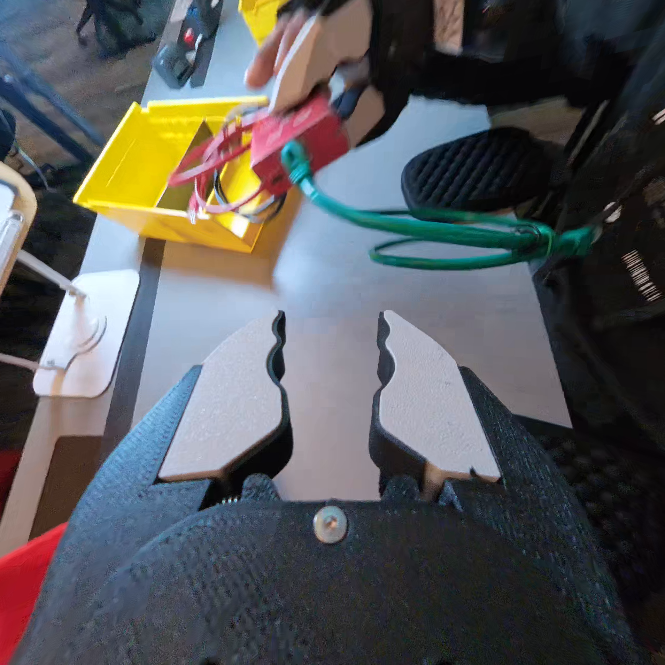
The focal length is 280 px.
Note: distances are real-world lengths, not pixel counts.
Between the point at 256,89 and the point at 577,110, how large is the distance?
1.682m

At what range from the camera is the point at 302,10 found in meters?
0.173

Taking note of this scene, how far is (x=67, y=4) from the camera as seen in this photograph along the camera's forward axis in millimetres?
2969

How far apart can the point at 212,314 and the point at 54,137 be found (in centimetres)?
242.8

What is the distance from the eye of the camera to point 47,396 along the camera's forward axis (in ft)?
1.535

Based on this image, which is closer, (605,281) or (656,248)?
(656,248)

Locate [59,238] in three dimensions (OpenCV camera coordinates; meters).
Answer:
(-1.729, -0.594, 1.779)

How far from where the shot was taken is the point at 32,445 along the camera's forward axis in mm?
444

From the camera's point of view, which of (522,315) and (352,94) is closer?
(352,94)

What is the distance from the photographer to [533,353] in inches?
12.41

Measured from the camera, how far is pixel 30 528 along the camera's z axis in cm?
39.9

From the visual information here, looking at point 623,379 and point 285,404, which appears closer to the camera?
point 285,404

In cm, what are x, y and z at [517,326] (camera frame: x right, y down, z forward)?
(21.6, -0.7, 32.8)

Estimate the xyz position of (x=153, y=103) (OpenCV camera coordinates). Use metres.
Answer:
(-0.307, -0.392, 0.482)

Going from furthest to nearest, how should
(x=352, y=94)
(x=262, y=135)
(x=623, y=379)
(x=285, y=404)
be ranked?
(x=623, y=379)
(x=352, y=94)
(x=262, y=135)
(x=285, y=404)

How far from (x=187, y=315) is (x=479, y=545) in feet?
1.587

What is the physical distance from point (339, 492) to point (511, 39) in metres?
0.404

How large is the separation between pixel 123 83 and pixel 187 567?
339.7 centimetres

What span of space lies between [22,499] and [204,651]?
62.2 centimetres

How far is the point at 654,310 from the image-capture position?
9.15 inches

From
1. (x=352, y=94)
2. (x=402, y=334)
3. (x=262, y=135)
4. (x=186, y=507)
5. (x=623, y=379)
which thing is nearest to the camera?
(x=186, y=507)

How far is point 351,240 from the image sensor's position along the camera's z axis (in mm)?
421

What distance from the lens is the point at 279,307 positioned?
415 millimetres
